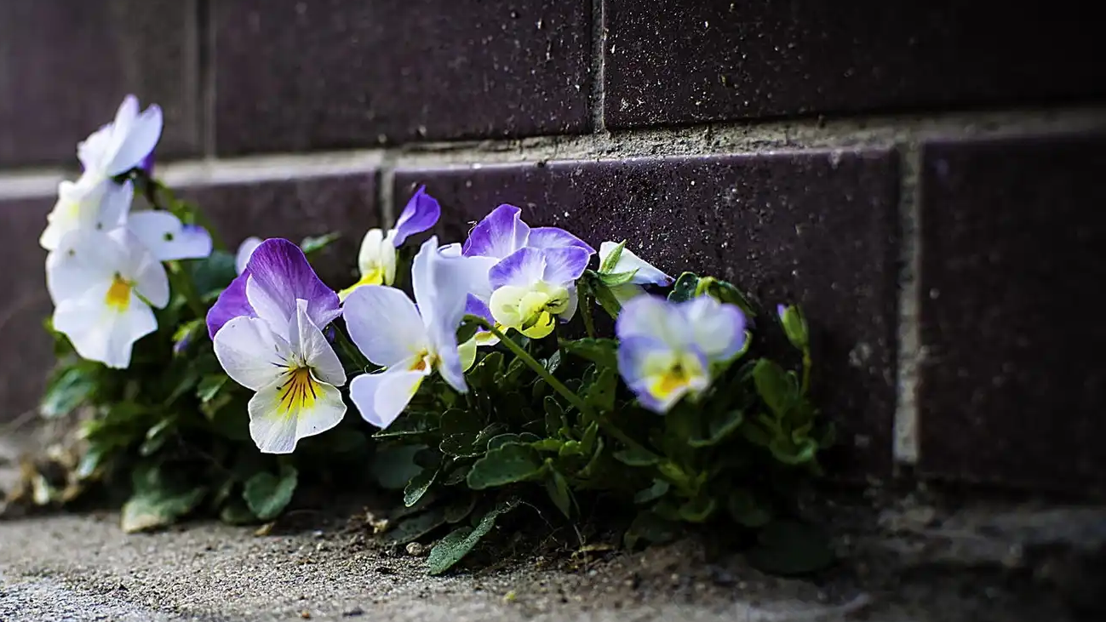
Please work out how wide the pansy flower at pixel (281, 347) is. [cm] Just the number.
2.8
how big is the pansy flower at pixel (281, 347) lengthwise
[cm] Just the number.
5.3
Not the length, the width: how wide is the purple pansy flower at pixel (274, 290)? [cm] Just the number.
3.1
